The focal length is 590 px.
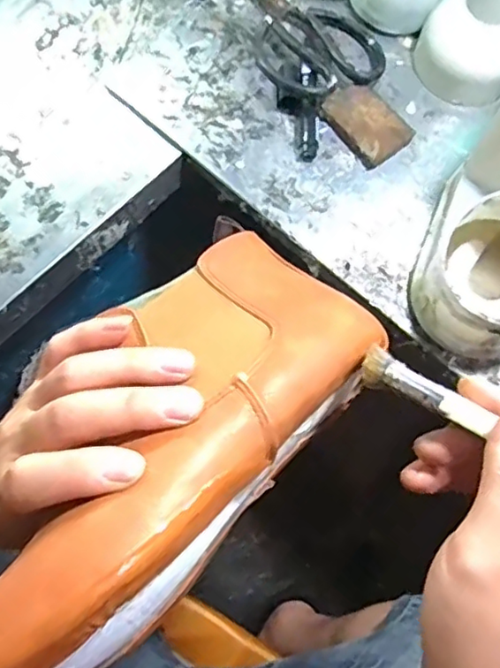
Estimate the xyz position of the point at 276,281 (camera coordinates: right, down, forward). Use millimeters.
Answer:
(14, -29, 324)

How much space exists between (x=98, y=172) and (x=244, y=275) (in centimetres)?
22.5

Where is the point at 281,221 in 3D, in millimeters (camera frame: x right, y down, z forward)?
(25, -91, 472)

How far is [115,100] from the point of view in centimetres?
50.6

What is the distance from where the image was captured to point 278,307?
30.8cm

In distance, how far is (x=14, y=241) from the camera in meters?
0.47

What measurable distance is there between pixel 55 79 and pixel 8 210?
5.19 inches

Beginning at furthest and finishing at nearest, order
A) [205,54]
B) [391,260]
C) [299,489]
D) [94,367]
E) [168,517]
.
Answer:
[299,489]
[205,54]
[391,260]
[94,367]
[168,517]

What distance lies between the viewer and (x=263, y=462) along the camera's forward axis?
26.6cm

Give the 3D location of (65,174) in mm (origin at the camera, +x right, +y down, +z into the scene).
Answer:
(-150, -131, 489)

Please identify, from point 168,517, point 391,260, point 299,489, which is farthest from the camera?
point 299,489

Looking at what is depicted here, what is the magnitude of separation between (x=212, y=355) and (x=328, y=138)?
279 millimetres

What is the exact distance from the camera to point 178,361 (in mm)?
277

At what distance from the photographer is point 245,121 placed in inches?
19.62

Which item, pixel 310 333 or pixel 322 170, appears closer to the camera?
pixel 310 333

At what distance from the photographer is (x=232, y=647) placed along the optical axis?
0.63 m

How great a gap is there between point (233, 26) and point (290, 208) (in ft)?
0.62

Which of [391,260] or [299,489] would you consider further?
[299,489]

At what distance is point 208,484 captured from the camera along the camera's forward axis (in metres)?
0.25

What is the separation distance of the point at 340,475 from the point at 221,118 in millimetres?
692

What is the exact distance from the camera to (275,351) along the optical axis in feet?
0.92

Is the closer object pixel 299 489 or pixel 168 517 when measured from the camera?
pixel 168 517

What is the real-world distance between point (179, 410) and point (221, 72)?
0.37 meters
